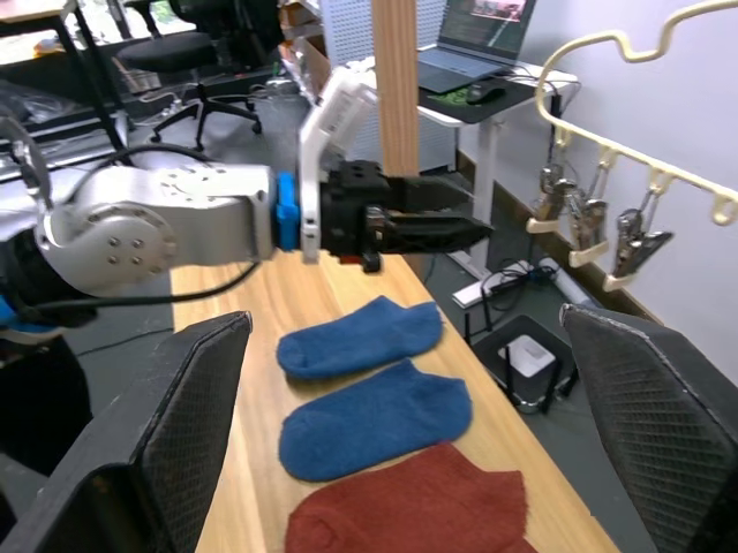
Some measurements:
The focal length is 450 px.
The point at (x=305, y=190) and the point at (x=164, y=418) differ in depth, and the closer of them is the point at (x=164, y=418).
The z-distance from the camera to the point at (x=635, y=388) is 7.7 centimetres.
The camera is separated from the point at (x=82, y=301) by 26.2 centimetres.
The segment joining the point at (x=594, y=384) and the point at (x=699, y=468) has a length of 3.0 centimetres.
